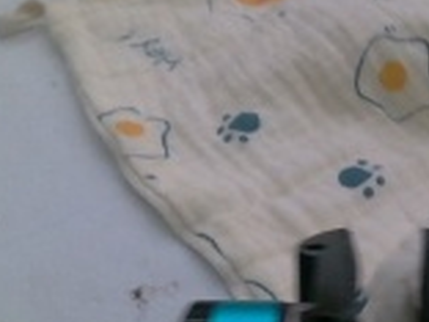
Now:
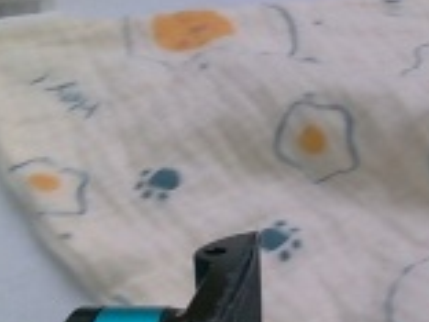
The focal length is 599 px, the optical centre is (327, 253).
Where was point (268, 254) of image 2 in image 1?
[351, 191]
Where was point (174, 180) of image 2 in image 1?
[255, 123]
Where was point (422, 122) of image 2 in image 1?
out of view
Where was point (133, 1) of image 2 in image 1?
out of view
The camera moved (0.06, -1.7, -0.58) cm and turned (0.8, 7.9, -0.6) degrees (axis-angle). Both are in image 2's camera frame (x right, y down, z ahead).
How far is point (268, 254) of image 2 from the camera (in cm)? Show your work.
Match in image 1: (351, 191)
Lens distortion: small
Corrected for the turn = (351, 191) rotated by (-0.8, -7.9, 0.6) degrees = (269, 199)
Disparity in y = 199 - 254 = -55 px
Pixels from centre = 199 - 253 = -54 px
Depth = (focal length * move down - pixels from centre * move ahead) / disparity = (599 * (-1.7) - (-54) * (-0.58)) / (-55) = (-1018.3 - 31.32) / (-55) = -1049.62 / (-55) = 19.1 cm
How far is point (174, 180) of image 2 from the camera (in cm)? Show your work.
Match in image 1: (255, 123)
Lens distortion: small
Corrected for the turn = (255, 123) rotated by (-0.8, -7.9, 0.6) degrees = (171, 127)
Disparity in y = 127 - 180 = -53 px
Pixels from centre = 127 - 253 = -126 px
Depth = (focal length * move down - pixels from centre * move ahead) / disparity = (599 * (-1.7) - (-126) * (-0.58)) / (-53) = (-1018.3 - 73.08) / (-53) = -1091.38 / (-53) = 20.6 cm
